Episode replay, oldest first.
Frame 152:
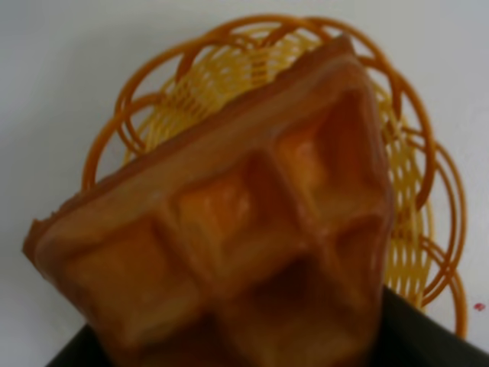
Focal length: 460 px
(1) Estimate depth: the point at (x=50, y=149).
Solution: Roughly 18.9cm.
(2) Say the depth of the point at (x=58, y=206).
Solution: Roughly 19.0cm.
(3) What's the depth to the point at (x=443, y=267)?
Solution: Roughly 19.2cm.
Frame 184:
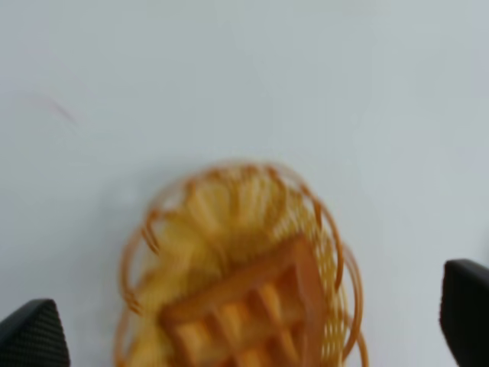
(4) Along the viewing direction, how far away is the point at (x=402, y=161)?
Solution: Roughly 28.3cm.
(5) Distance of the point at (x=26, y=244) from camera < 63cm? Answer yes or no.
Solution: Yes.
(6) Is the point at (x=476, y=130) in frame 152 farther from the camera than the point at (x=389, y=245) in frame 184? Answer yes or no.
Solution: No.
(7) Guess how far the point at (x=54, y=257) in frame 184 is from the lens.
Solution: Roughly 25.7cm.
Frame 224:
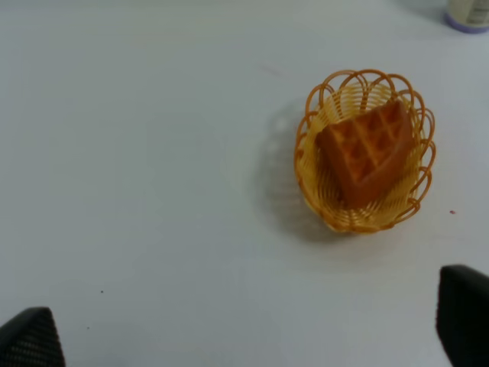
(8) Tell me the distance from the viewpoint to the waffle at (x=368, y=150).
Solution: Roughly 39.2cm.
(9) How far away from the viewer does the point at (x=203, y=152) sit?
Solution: Roughly 45.3cm.
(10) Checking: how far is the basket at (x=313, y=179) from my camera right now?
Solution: Roughly 40.4cm.
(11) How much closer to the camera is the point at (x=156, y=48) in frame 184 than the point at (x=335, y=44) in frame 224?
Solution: 27.7cm.
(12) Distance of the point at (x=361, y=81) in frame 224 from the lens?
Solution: Roughly 45.1cm.
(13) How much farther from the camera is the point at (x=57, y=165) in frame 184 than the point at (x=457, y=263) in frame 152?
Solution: 7.4cm.
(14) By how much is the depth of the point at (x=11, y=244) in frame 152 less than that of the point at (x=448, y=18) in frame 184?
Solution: 10.4cm.
